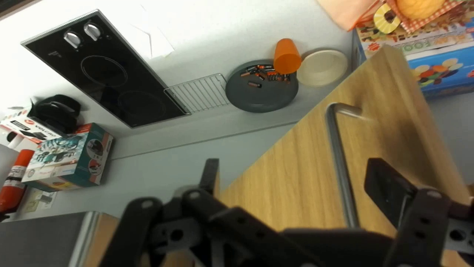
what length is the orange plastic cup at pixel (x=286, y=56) 10.2 centimetres.
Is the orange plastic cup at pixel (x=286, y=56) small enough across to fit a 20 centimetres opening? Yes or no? Yes.
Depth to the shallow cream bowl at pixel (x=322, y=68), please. 89.1 centimetres.
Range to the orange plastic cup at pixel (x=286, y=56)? 75.3 centimetres.
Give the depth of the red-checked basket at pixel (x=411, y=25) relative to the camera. 64.7 centimetres.
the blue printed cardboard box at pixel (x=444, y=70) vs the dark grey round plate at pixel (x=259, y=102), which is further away The dark grey round plate.
